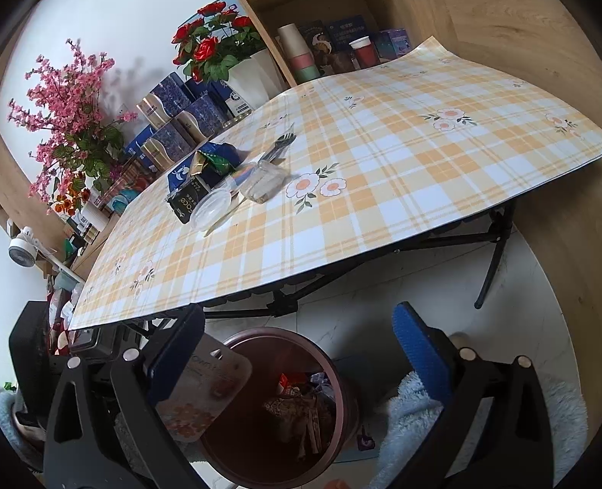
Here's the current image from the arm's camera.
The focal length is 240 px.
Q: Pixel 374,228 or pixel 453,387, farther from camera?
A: pixel 374,228
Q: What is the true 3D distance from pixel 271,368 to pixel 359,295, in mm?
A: Around 352 mm, point to point.
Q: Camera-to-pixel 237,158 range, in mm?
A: Around 362 mm.
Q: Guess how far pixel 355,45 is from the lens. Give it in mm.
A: Estimated at 476 mm.
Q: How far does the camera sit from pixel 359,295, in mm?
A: Somewhere near 672 mm.
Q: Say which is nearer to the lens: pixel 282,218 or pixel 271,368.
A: That's pixel 282,218.
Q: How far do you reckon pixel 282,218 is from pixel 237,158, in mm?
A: Estimated: 201 mm.
